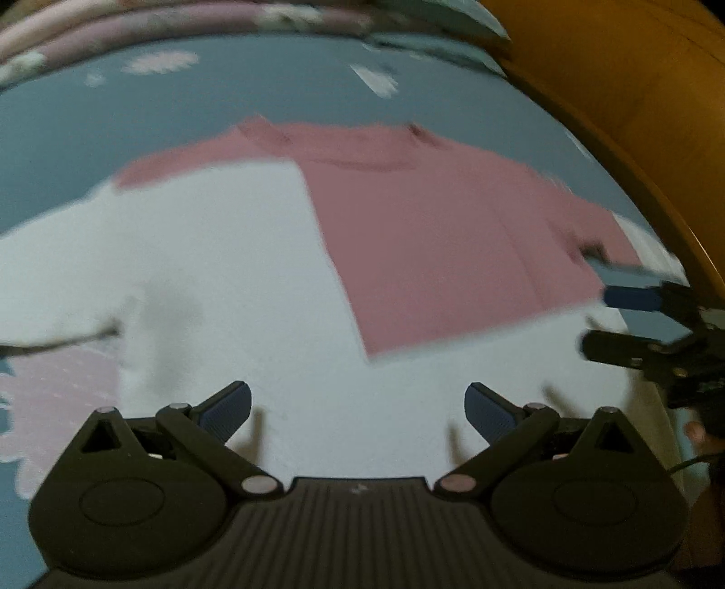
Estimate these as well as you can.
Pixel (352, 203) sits 0.28 metres from the camera.
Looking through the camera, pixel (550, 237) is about 0.32 metres away.
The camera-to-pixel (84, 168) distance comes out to 0.24 metres.
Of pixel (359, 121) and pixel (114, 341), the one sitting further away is pixel (359, 121).
